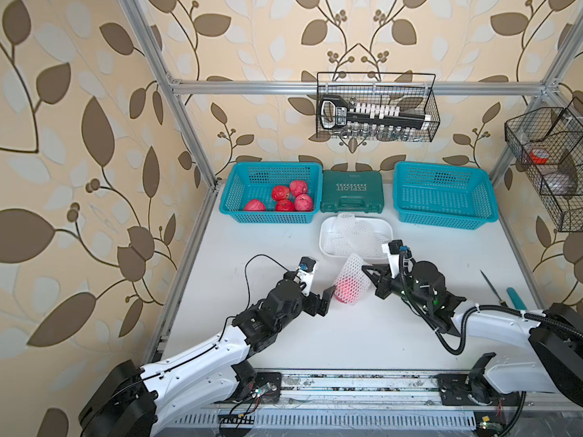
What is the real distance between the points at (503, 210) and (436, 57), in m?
0.67
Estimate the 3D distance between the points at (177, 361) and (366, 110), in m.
0.73
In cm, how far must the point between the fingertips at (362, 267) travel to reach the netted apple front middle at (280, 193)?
47.0
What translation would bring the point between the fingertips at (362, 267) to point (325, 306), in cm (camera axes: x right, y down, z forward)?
-10.0, 8.2, -8.8
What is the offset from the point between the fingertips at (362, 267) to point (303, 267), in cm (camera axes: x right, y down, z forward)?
-15.3, -2.3, -12.2
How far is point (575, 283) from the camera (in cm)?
84.1
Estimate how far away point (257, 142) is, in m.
1.12
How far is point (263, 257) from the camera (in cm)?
69.6
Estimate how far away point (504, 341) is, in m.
0.54
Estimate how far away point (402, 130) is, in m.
0.89
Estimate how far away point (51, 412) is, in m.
0.57
